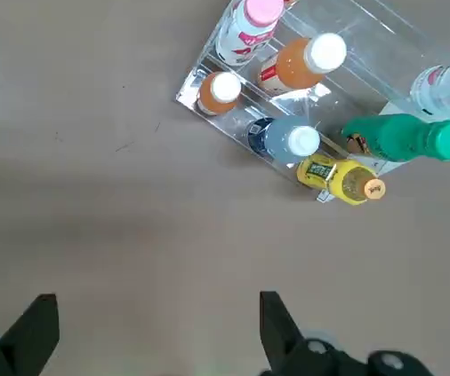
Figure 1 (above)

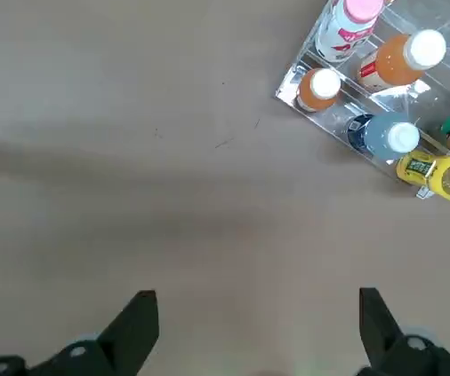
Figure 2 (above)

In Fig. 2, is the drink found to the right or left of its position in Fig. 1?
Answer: Right.
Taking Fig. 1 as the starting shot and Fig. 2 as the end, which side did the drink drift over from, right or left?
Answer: Left.
